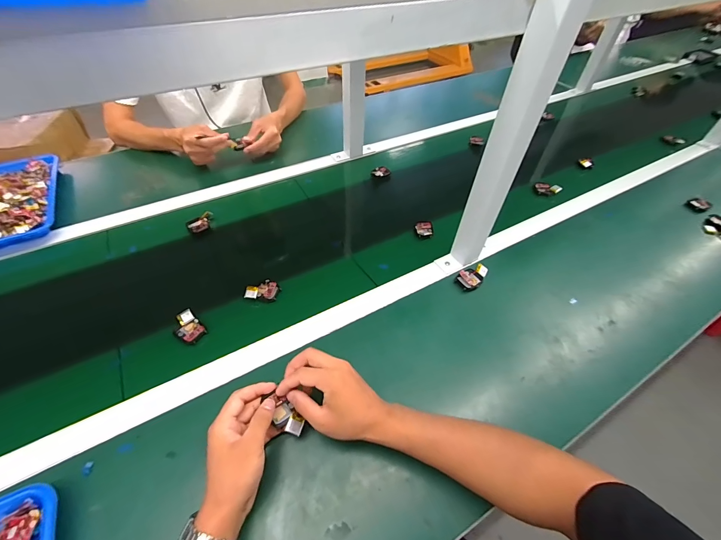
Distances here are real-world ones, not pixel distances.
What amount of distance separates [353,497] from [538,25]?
566 mm

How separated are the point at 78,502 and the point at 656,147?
1406 mm

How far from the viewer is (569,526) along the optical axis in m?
0.324

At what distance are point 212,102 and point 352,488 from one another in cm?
100.9

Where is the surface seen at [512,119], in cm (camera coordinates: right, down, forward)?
(19.5, -19.2, 41.3)

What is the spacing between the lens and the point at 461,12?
1.008ft

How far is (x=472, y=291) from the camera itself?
1.854 feet

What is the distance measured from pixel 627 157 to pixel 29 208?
1.571 metres

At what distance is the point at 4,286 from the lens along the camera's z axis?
541 mm

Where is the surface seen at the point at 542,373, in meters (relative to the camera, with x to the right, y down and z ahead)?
(0.270, 0.153, 0.477)

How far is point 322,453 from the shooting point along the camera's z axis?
40.5cm

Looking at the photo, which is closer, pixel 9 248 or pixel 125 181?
pixel 9 248

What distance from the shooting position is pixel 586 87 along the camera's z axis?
1068mm

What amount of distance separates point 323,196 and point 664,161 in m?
0.954

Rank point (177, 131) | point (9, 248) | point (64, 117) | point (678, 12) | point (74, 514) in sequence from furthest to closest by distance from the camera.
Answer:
point (64, 117) → point (678, 12) → point (177, 131) → point (9, 248) → point (74, 514)

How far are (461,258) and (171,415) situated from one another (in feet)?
1.710

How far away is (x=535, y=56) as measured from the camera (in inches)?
14.21

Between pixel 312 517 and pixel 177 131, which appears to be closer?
pixel 312 517

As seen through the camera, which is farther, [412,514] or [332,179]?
[332,179]

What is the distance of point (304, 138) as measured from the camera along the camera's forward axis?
96.2 cm

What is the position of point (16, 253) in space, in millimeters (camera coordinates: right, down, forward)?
(-625, -30, 587)

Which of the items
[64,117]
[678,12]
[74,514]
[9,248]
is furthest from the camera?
[64,117]

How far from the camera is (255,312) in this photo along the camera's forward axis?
53.2 centimetres
